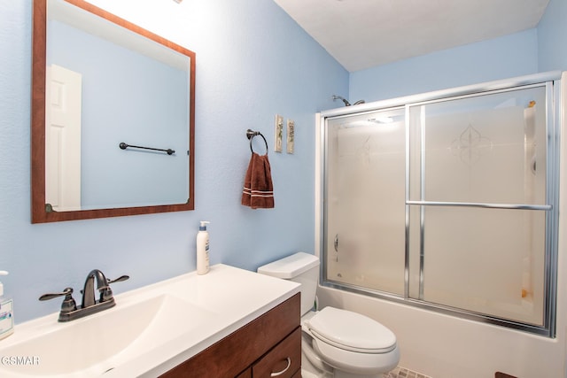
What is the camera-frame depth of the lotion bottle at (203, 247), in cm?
117.6
